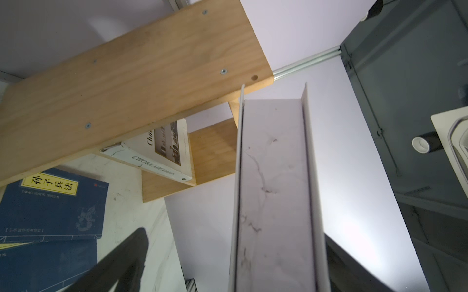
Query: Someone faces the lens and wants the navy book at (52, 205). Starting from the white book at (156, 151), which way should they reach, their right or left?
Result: right
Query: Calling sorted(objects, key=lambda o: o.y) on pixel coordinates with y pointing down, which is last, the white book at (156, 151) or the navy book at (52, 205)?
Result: the navy book
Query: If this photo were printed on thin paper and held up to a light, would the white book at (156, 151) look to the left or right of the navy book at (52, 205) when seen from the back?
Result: left
